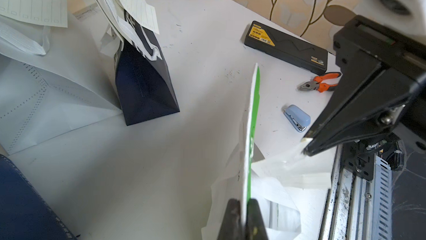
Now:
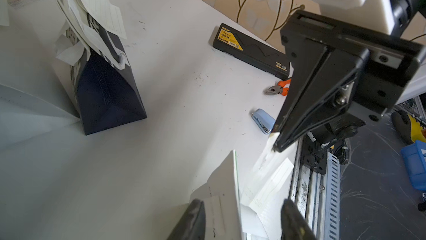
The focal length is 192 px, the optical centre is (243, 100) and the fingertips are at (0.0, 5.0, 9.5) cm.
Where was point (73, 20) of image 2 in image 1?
[109, 13]
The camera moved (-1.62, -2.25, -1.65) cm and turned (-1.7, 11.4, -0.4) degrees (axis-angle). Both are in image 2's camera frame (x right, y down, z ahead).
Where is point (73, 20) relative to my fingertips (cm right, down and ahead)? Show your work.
In image 1: (109, 13)
Lens distortion: small
Corrected for the turn = (109, 13) rotated by (1.7, -11.4, 0.4) degrees = (40, -13)
Disparity in x = 40 - 73 = -33 px
Pixels from centre = 40 - 243 = -203 px
Depth = (focal length * move right - pixels from centre * move ahead) / disparity = (192 * (-1.62) - (-203) * (-1.65)) / (-33) = (-311.04 - 334.95) / (-33) = -645.99 / (-33) = 19.6 cm
Right of the camera ≈ -17.3 cm
Down from the camera ≈ -7.6 cm
From the fingertips = (right, down, depth) - fingertips = (-17.3, -7.6, 19.6) - (0.0, 5.0, 9.5) = (-17.3, -12.6, 10.1) cm
Would closing now pinch that exact spot? no
